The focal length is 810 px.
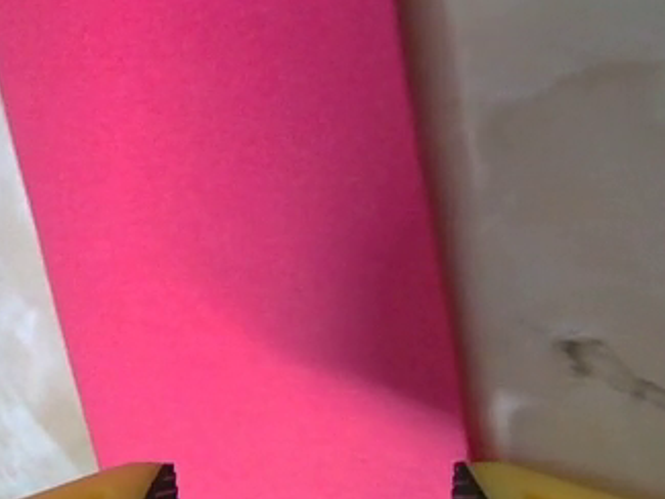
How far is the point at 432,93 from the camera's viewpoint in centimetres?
8.5

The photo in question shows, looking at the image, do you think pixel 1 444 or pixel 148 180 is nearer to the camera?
pixel 148 180

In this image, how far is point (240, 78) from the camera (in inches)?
4.08

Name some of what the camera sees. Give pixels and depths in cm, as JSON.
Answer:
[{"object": "pink strip", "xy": [209, 107], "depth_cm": 11.0}]

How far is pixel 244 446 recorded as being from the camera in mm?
132

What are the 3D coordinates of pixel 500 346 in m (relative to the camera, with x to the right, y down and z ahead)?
(0.019, 0.011, 0.091)

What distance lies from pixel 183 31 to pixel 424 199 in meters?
0.043

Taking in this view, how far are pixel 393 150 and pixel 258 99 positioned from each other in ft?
0.072

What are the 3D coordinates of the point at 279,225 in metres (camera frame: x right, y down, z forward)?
(-0.007, -0.003, 0.108)

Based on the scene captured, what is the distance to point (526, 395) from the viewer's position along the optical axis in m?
0.091

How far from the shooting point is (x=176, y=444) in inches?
5.77

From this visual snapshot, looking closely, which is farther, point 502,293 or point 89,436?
point 89,436

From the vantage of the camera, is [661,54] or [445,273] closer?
[661,54]

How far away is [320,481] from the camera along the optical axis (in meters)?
0.122

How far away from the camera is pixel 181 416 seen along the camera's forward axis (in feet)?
0.468

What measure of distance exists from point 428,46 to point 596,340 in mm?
35

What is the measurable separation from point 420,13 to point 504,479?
0.162 feet

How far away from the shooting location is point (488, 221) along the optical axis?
8.6 centimetres
